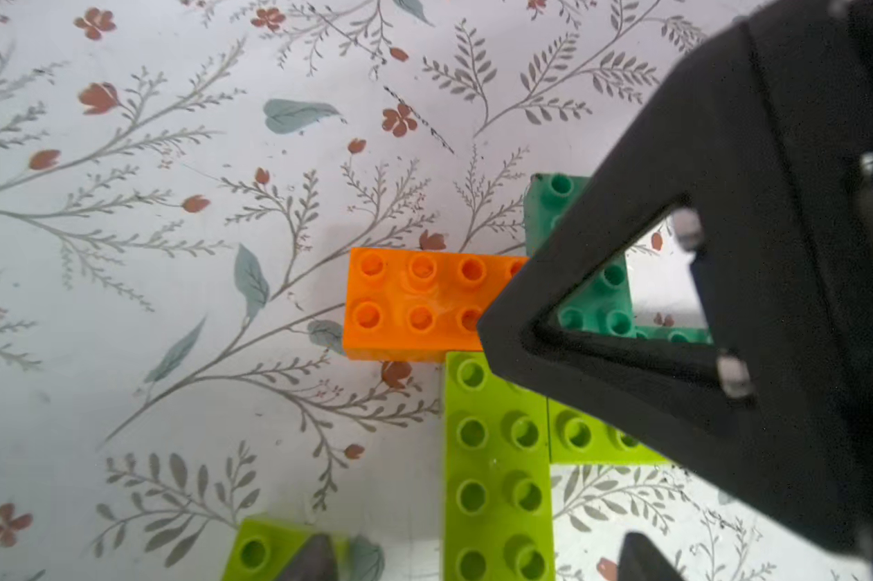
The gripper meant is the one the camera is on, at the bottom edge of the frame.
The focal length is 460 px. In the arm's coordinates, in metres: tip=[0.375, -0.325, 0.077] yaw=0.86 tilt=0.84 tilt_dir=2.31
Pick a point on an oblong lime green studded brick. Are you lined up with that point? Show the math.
Oblong lime green studded brick: at (497, 480)
Going straight down, the gripper lands at: (466, 536)
Offset right in the picture: about 0.008 m
Offset up in the picture: about 0.014 m
Picture right, in the arm's axes = (cos(yaw), sin(yaw)) = (cos(0.86), sin(0.86)) = (0.652, 0.758)
Picture up, in the arm's axes = (-sin(yaw), cos(yaw)) = (-0.758, 0.652)
Move = offset right * picture right + offset up * picture up = 0.008 * (0.652, 0.758) + 0.014 * (-0.758, 0.652) = (-0.005, 0.015) m
New position = tip + move = (0.375, -0.325) + (-0.005, 0.015) = (0.370, -0.310) m
Distance to move = sqrt((-0.005)^2 + 0.015^2) = 0.016 m
Lined up (within 0.02 m)? 0.016 < 0.02, so yes
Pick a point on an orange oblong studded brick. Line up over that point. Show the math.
Orange oblong studded brick: at (419, 303)
Going straight down, the gripper lands at: (466, 536)
Offset right in the picture: about -0.016 m
Offset up in the picture: about 0.065 m
Picture right, in the arm's axes = (cos(yaw), sin(yaw)) = (cos(0.86), sin(0.86)) = (0.652, 0.758)
Picture up, in the arm's axes = (-sin(yaw), cos(yaw)) = (-0.758, 0.652)
Move = offset right * picture right + offset up * picture up = -0.016 * (0.652, 0.758) + 0.065 * (-0.758, 0.652) = (-0.060, 0.030) m
New position = tip + move = (0.375, -0.325) + (-0.060, 0.030) = (0.315, -0.295) m
Distance to move = sqrt((-0.060)^2 + 0.030^2) = 0.067 m
Lined up before moving (within 0.02 m)? 0.067 >= 0.02, so no
